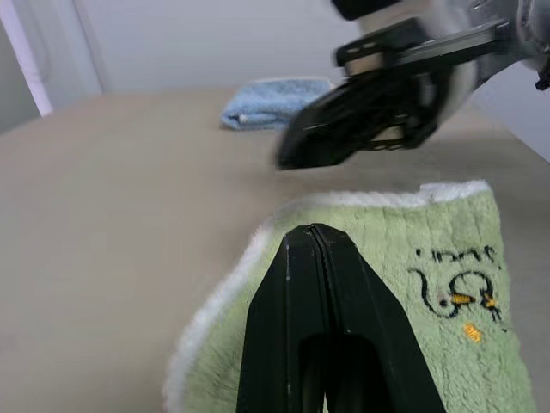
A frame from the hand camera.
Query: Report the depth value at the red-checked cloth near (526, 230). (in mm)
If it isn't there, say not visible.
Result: not visible
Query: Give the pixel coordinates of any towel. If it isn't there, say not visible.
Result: (430, 259)
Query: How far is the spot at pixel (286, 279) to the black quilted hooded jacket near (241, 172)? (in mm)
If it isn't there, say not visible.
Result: not visible
